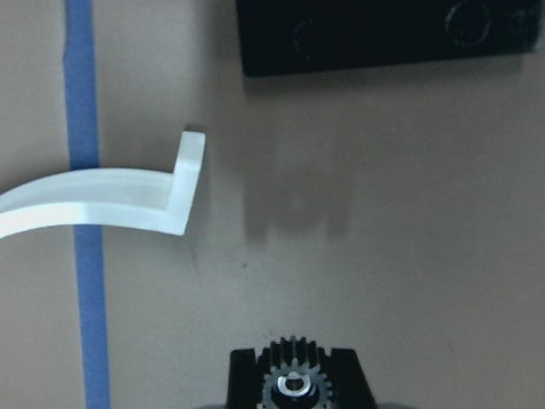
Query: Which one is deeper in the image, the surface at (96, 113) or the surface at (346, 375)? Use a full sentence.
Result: Ranking the surface at (346, 375) and the surface at (96, 113) by depth, the farther comes out as the surface at (96, 113).
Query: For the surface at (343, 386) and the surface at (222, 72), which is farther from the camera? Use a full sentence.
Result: Comparing the surface at (343, 386) with the surface at (222, 72), the object at greater depth is the surface at (222, 72).
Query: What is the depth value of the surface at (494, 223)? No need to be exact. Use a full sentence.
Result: The distance from the camera to the surface at (494, 223) comes out to 19 cm.
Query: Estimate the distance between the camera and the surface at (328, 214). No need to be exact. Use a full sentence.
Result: The depth of the surface at (328, 214) is 19 cm.
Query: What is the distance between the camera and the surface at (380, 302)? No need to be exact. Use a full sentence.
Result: The surface at (380, 302) is at a depth of 21 cm.
